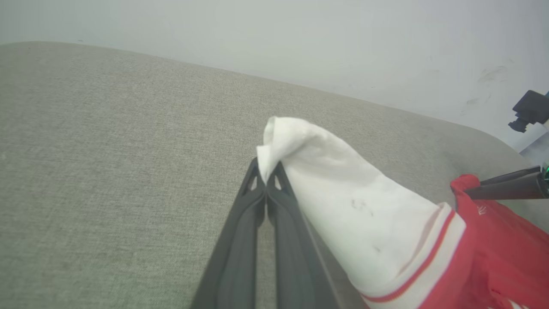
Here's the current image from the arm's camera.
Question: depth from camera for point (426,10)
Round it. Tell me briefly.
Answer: The distance from the camera to point (426,10) is 47 centimetres.

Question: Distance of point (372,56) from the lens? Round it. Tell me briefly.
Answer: Point (372,56) lies at roughly 54 centimetres from the camera.

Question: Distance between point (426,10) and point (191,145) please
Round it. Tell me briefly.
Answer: Point (191,145) lies at a distance from point (426,10) of about 61 centimetres.

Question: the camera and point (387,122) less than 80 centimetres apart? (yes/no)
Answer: Yes

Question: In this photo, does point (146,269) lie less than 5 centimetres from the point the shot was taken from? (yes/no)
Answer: No

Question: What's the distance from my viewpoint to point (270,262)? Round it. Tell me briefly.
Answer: In camera coordinates, point (270,262) has a depth of 14 centimetres.

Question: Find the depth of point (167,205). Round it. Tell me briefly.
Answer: In this image, the depth of point (167,205) is roughly 15 centimetres.

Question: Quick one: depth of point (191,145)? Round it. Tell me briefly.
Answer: Point (191,145) sits 20 centimetres from the camera.

